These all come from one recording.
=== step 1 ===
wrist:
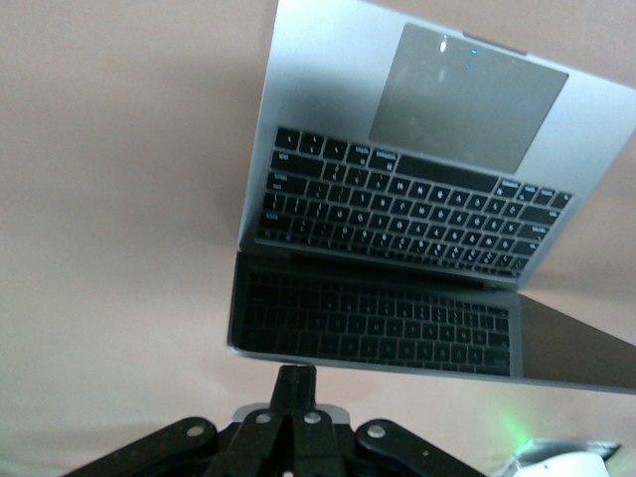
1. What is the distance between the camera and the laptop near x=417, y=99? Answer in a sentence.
Relative to the camera, the laptop near x=417, y=99 sits at a depth of 0.286 metres.
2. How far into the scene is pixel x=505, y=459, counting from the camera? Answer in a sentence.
Pixel x=505, y=459 is at a depth of 0.646 metres.
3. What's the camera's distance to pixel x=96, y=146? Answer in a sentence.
The image puts pixel x=96, y=146 at a depth of 0.286 metres.
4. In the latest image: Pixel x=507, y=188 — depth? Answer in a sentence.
The range from the camera to pixel x=507, y=188 is 0.338 metres.
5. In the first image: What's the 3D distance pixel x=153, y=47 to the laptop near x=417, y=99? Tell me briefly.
Straight-line distance, pixel x=153, y=47 to the laptop near x=417, y=99: 0.188 metres.
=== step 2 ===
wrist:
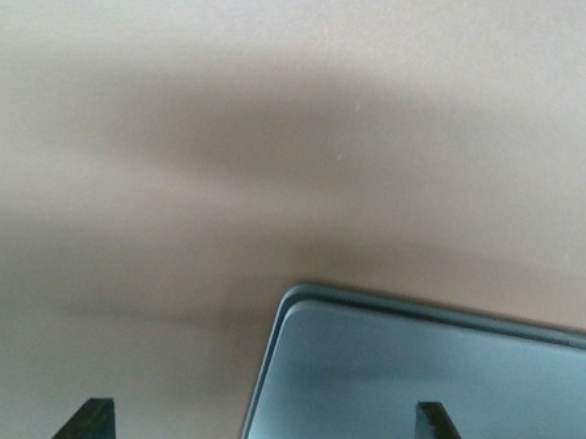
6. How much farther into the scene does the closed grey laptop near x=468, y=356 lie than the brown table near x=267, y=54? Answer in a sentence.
How much farther the closed grey laptop near x=468, y=356 is than the brown table near x=267, y=54 from the camera: 0.048 metres.
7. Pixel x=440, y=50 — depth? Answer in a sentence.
Seen from the camera, pixel x=440, y=50 lies at a depth of 0.175 metres.
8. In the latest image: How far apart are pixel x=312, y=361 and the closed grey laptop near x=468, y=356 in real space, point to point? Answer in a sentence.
In the real scene, pixel x=312, y=361 and the closed grey laptop near x=468, y=356 are separated by 0.067 metres, point to point.
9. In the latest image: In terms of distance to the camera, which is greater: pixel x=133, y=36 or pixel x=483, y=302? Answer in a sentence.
Given pixel x=133, y=36 and pixel x=483, y=302, the farther one from the lens is pixel x=483, y=302.
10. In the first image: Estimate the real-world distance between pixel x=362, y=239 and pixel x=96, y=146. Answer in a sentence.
A straight line from pixel x=362, y=239 to pixel x=96, y=146 would be 0.227 metres long.
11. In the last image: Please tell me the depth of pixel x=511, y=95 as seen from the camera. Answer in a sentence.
The image puts pixel x=511, y=95 at a depth of 0.183 metres.
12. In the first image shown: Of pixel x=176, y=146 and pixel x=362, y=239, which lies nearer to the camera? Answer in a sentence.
Between pixel x=176, y=146 and pixel x=362, y=239, the one closer to the camera is pixel x=176, y=146.
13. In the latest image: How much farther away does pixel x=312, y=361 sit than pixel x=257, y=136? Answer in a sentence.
The range offset of pixel x=312, y=361 beyond pixel x=257, y=136 is 0.032 metres.
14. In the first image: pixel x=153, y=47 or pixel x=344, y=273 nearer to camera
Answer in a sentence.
Between pixel x=153, y=47 and pixel x=344, y=273, the lens is nearest to pixel x=153, y=47.
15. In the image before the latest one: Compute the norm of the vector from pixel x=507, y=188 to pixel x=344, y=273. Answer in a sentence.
Going straight from pixel x=507, y=188 to pixel x=344, y=273 covers 0.164 metres.
